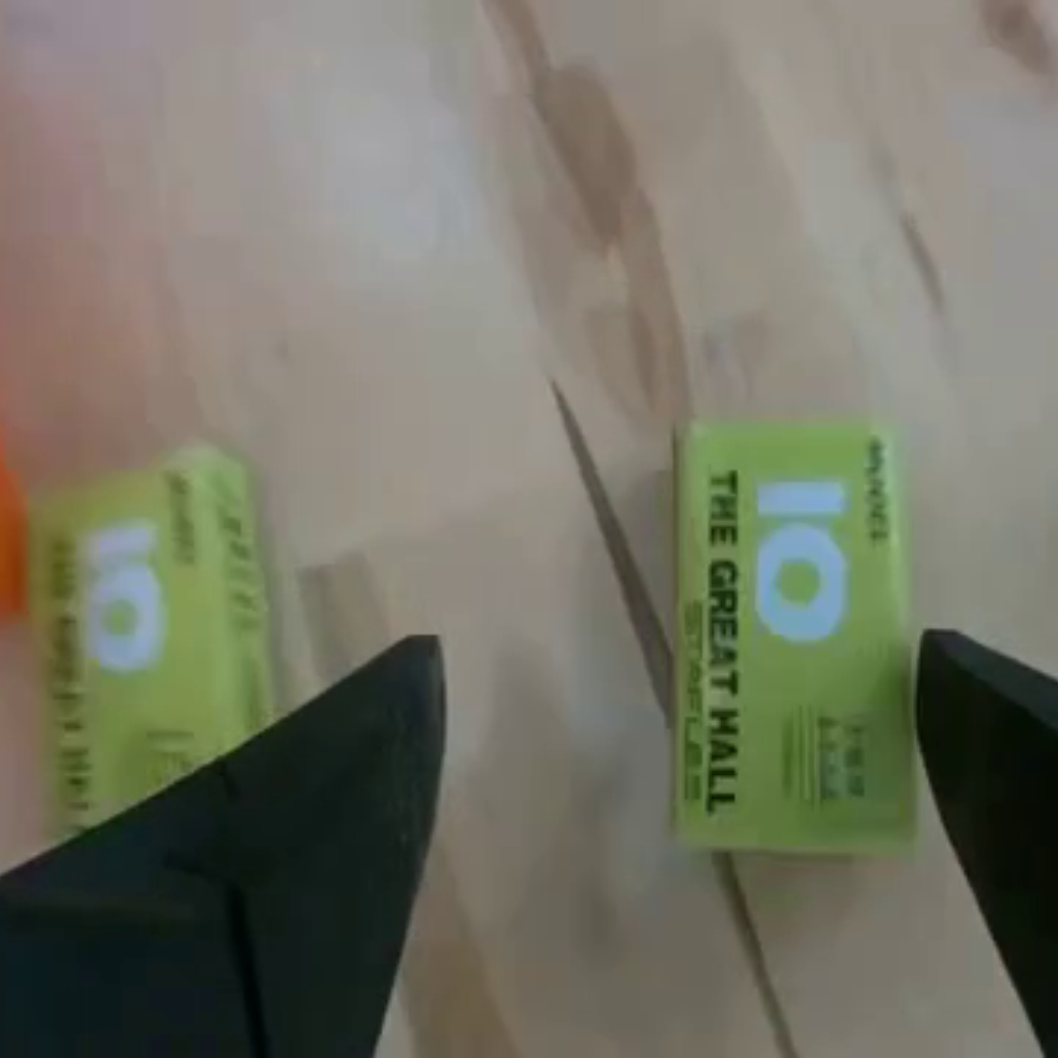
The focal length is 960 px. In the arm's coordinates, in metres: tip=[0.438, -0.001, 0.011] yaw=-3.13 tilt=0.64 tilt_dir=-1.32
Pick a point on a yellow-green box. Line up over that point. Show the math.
Yellow-green box: pixel (789, 636)
Spot straight below the gripper: (708, 694)
Offset right in the picture ≈ 0.009 m
Offset up in the picture ≈ 0.007 m
Picture right, in the arm's axes = (cos(yaw), sin(yaw)) = (cos(-3.13), sin(-3.13)) = (-1.000, -0.012)
Picture up, in the arm's axes = (-sin(yaw), cos(yaw)) = (0.012, -1.000)
Move = offset right × picture right + offset up × picture up = 0.009 × (-1.000, -0.012) + 0.007 × (0.012, -1.000) = (-0.009, -0.007) m
Goal = tip + move = (0.438, -0.001) + (-0.009, -0.007) = (0.429, -0.008) m
Distance to move = √((-0.009)² + (-0.007)²) = 0.011 m
Lined up to begin with (within 0.02 m)? 0.011 < 0.02, so yes
